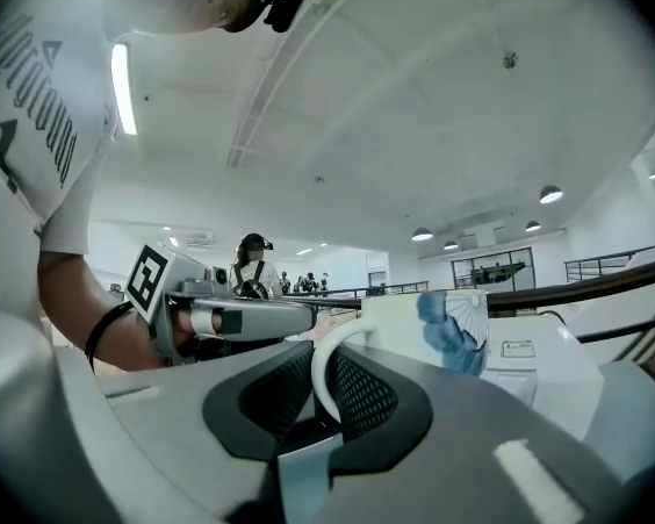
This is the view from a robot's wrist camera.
Operator: When you look at this picture and think about how far things are from the camera, which would you say is nearer, pixel (x=297, y=230) or pixel (x=409, y=144)?
Robot: pixel (x=409, y=144)
Operator: Quick one: depth of the white handle at (x=318, y=373)?
Robot: about 9 centimeters
Operator: Please report the distance between the lens and pixel (x=306, y=107).
Robot: about 209 centimeters
Operator: How far does the camera sit from pixel (x=412, y=119)?
Robot: about 231 centimeters
Operator: How far does pixel (x=292, y=101) lie from the point of view of this shot?
Robot: about 196 centimeters
